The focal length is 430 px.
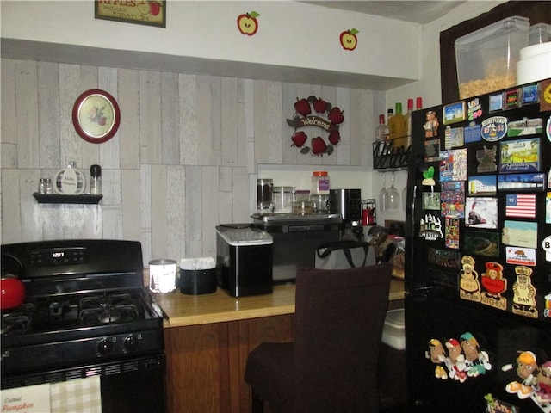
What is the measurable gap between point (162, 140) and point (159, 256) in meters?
0.62

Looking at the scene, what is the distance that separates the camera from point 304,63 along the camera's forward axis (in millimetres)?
2270

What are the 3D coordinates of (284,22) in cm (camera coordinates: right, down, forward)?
(5, -95, 224)

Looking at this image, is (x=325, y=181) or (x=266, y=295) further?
(x=325, y=181)

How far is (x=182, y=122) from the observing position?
2.33 meters

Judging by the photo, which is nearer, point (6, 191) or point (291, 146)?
point (6, 191)

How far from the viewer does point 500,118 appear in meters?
1.34

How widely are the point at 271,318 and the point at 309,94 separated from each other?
4.35 ft

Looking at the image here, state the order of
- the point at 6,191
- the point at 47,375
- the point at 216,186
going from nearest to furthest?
the point at 47,375
the point at 6,191
the point at 216,186

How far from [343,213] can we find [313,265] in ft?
1.29

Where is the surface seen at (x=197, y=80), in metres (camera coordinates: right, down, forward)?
(-0.42, -0.69, 2.36)

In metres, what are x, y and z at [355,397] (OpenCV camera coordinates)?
(0.31, 0.74, 1.68)

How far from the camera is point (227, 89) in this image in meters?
2.42

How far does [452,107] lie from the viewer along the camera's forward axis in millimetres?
1509

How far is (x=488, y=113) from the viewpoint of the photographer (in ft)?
4.52

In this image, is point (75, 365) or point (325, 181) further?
point (325, 181)

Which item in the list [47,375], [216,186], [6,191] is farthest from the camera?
[216,186]

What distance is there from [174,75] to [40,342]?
145 cm

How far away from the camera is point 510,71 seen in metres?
1.56

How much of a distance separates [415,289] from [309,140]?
122cm

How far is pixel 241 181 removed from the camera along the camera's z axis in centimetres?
247

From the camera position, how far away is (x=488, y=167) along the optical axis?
54.1 inches

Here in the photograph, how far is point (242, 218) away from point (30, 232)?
3.49 ft
